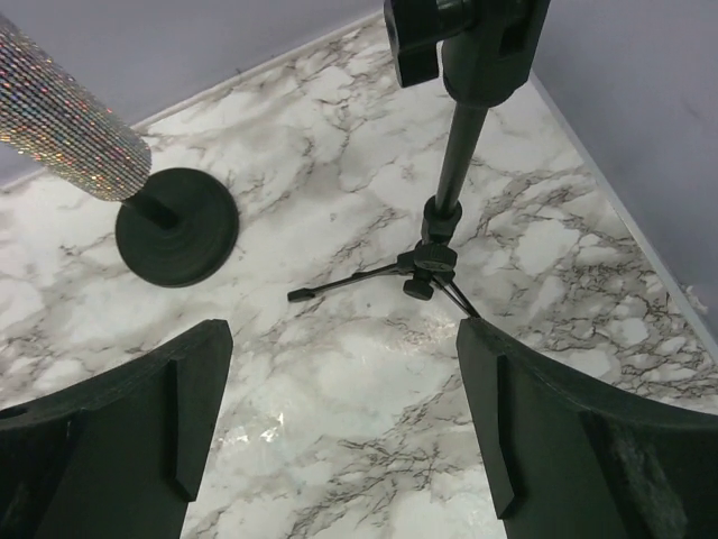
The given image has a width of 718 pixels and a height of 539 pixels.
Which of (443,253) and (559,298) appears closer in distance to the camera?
(443,253)

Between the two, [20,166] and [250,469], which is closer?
[250,469]

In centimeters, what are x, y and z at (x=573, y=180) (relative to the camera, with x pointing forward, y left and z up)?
(38.5, -18.6, 8.1)

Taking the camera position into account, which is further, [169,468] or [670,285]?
[670,285]

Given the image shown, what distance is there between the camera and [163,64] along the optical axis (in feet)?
1.28

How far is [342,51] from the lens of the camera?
16.83 inches

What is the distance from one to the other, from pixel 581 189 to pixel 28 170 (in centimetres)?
51.5

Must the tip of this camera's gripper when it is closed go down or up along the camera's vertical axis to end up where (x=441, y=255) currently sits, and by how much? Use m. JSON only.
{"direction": "up", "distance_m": 0.028}

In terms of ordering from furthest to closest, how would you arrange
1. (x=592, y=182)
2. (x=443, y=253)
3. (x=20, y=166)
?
1. (x=20, y=166)
2. (x=592, y=182)
3. (x=443, y=253)

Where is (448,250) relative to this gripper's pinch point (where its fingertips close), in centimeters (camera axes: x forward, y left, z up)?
(7.5, -5.0, 3.0)

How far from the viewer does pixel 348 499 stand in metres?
0.34

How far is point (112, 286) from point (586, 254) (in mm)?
414

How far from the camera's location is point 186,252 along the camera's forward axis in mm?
379

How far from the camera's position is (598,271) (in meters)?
0.37

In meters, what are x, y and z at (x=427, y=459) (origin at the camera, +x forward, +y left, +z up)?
(0.344, -0.052, -0.147)

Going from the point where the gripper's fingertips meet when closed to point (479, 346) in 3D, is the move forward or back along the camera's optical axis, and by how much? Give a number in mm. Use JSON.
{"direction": "back", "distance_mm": 24}

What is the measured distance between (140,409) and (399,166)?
1.125 feet

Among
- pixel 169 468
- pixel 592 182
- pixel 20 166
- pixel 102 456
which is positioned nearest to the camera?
pixel 102 456

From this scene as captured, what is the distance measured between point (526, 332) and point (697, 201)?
168 millimetres

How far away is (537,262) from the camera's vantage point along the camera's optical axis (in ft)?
1.22

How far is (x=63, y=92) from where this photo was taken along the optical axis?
0.582 ft

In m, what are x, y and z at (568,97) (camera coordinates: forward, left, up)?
(0.422, -0.199, 0.169)

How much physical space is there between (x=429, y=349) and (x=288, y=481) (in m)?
0.15

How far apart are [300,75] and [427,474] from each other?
14.74 inches

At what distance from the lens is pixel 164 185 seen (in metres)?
0.39

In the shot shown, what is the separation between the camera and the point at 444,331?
364 millimetres

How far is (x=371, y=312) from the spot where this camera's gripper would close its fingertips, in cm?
22.3
